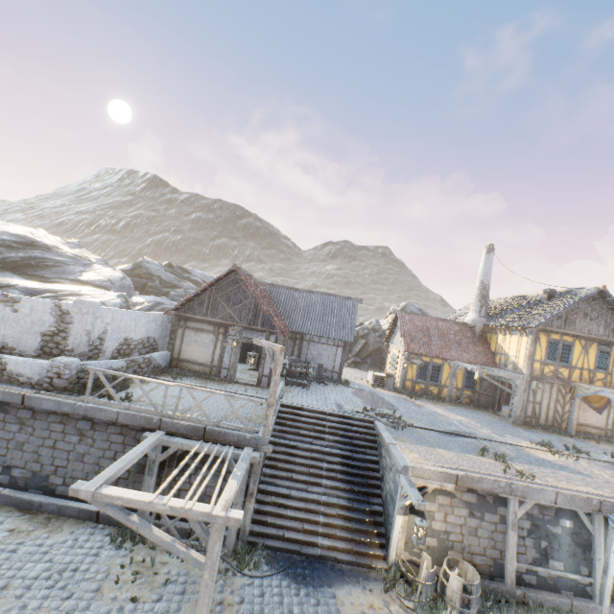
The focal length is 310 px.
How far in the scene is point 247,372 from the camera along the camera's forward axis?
19125mm

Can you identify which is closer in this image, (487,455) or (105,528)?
(105,528)

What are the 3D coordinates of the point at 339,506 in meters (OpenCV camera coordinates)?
(1.14, 7.05, 10.88)

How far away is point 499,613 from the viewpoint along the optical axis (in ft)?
28.8

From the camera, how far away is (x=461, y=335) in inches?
906

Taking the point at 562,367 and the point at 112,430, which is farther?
the point at 562,367

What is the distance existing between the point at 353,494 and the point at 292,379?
8476 mm

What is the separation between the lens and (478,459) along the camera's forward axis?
11609mm

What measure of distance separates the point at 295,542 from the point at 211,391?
5523mm

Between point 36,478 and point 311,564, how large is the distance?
9.04m

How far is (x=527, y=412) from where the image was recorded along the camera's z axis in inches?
728

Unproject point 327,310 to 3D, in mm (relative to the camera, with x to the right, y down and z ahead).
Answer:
(1483, 241, 22078)

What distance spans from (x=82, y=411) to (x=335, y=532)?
362 inches

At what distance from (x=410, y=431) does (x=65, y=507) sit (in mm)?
12620

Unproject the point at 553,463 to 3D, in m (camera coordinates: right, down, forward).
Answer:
(10.03, 6.39, 12.52)

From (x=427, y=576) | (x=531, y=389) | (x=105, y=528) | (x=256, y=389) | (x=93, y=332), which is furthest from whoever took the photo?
(x=531, y=389)

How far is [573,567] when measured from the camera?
964cm

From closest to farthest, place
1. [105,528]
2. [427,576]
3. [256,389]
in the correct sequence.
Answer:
[427,576] < [105,528] < [256,389]

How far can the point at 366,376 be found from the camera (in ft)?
85.0

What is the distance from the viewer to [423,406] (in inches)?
736

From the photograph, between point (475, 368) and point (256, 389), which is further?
point (475, 368)

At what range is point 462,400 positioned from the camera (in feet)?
69.9

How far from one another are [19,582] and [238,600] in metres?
5.16
